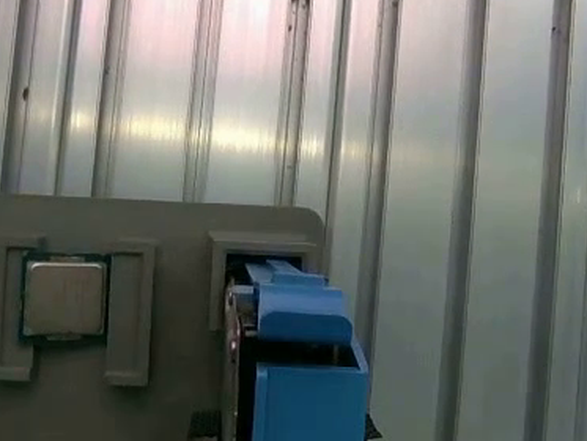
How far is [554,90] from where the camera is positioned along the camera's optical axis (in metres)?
0.295

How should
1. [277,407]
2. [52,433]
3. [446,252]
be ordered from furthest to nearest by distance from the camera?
[446,252] → [52,433] → [277,407]

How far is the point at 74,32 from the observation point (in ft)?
0.874

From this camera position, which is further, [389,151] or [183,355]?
[389,151]

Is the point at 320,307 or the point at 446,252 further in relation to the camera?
the point at 446,252

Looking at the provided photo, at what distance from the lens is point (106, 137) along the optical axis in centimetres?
26.8

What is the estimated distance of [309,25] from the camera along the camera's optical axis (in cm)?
27.9

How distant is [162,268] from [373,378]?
0.107 m

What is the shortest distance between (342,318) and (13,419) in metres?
0.195

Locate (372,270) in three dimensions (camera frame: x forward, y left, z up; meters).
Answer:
(0.282, -0.034, -0.022)

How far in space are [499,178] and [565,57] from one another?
0.066m

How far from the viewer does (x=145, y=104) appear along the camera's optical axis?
0.884 ft

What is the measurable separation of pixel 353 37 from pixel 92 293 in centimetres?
16.0

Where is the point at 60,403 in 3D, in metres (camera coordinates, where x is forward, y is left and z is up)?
(0.255, 0.097, -0.077)

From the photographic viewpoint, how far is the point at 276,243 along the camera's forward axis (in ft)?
0.790

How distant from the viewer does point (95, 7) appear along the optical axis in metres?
0.267

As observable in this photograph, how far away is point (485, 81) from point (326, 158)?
81 mm

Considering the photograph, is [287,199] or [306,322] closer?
[306,322]

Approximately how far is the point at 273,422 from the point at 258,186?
6.68 inches

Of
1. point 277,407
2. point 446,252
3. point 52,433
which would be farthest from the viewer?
point 446,252

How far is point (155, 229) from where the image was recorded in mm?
260

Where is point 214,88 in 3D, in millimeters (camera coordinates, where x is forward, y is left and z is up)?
(274, 35, 58)

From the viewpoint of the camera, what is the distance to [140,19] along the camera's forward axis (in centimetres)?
26.9
